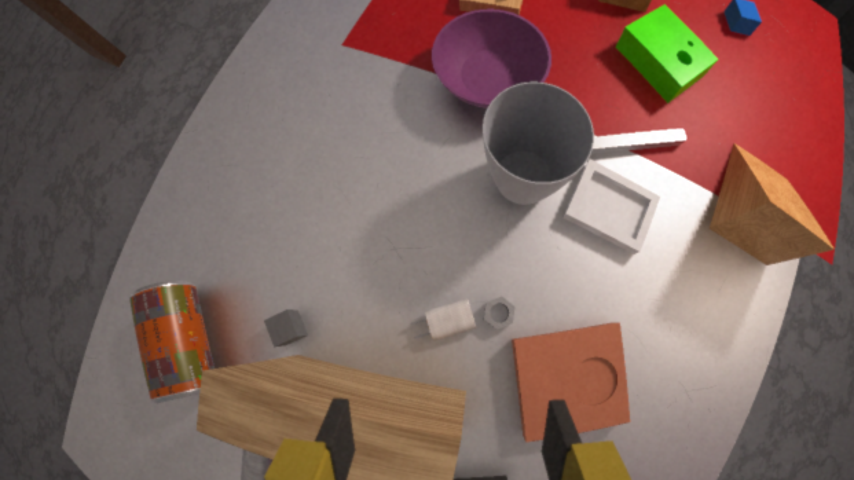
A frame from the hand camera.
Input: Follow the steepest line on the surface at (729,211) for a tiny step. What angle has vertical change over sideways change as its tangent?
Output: approx. 90°
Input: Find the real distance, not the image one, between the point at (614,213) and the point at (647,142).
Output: approx. 0.08 metres
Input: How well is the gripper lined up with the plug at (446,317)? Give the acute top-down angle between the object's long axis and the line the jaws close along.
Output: approx. 17°
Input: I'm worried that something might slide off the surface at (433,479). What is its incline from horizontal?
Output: approx. 0°
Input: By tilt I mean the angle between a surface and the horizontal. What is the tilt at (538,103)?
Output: approx. 85°
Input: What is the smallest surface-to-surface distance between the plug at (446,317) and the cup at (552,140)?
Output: approx. 0.10 metres
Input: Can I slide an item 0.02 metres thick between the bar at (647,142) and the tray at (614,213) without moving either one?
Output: no
